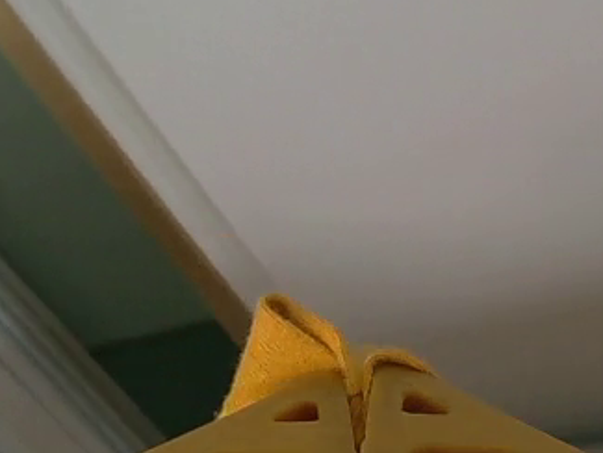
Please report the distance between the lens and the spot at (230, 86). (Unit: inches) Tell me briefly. From where the picture was taken, the spot at (230, 86) is about 28.3 in away.
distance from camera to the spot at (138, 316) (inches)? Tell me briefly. The spot at (138, 316) sits 144.7 in from the camera.
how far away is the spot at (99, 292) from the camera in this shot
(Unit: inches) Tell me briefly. The spot at (99, 292) sits 144.3 in from the camera.
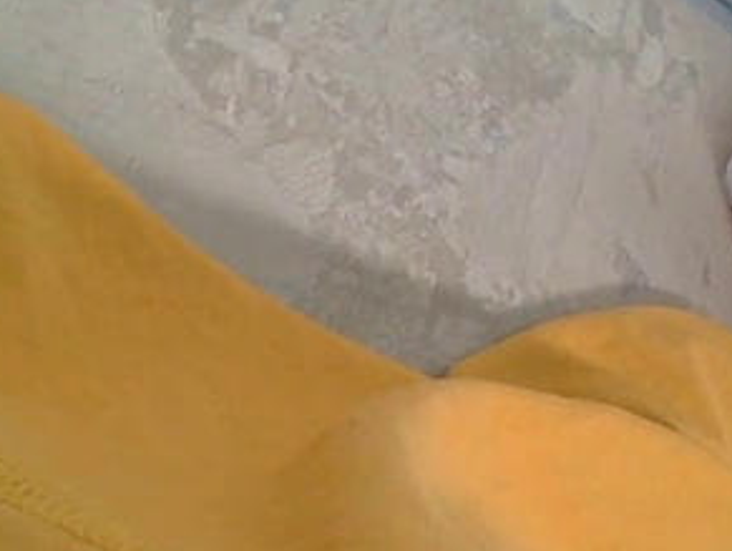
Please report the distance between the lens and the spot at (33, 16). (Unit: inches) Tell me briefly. From where the picture was taken, the spot at (33, 16) is about 11.7 in away.
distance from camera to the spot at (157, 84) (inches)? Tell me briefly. The spot at (157, 84) sits 12.6 in from the camera.
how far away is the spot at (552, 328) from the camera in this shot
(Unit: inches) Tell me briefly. The spot at (552, 328) sits 16.1 in from the camera.
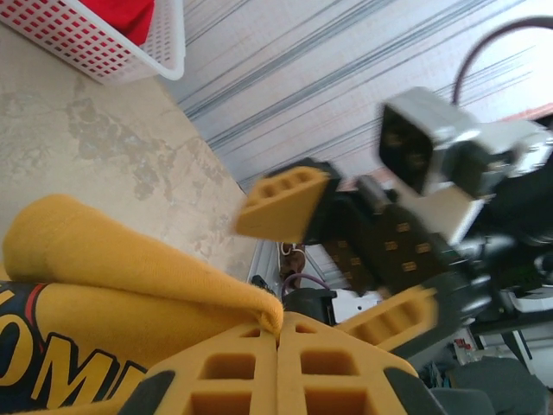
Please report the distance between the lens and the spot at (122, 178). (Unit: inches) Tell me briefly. From where the picture was taken, the spot at (122, 178) is about 17.0 in away.
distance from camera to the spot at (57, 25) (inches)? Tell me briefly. The spot at (57, 25) sits 13.7 in from the camera.
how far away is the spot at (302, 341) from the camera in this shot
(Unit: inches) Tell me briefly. The spot at (302, 341) sits 2.9 in from the camera.
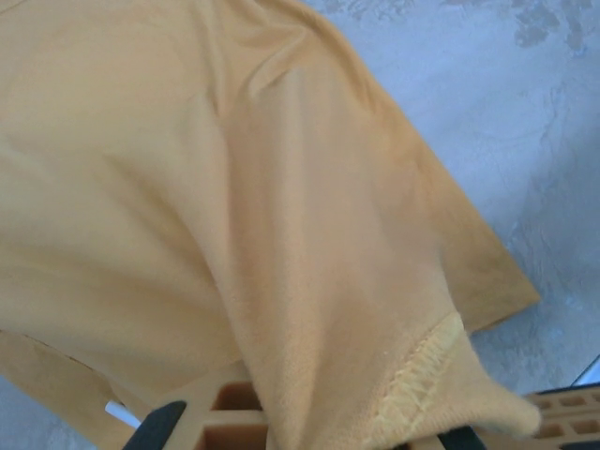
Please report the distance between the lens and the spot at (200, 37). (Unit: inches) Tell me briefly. From where the picture was taken, the spot at (200, 37) is about 13.8 in away.
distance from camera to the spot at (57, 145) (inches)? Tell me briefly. The spot at (57, 145) sits 12.4 in from the camera.
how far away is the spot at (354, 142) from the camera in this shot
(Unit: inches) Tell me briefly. The spot at (354, 142) sits 12.5 in from the camera.
